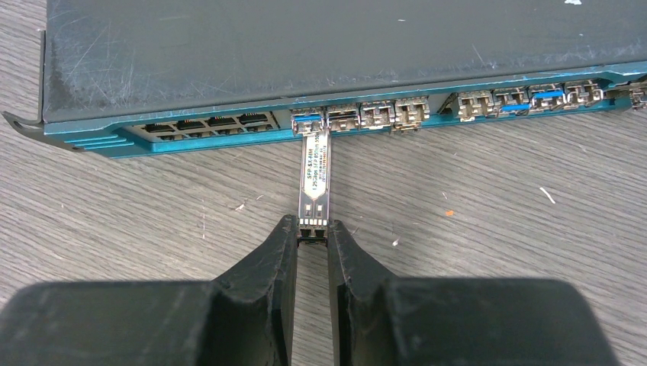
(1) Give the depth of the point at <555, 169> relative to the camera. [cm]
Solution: about 15.8 centimetres
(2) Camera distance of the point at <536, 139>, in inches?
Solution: about 6.3 inches
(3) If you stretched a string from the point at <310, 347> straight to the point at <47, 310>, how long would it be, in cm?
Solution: about 13.7 centimetres
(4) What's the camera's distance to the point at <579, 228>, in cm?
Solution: about 15.3 centimetres
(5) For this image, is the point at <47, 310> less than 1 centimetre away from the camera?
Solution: no
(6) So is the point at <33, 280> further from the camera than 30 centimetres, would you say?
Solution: no
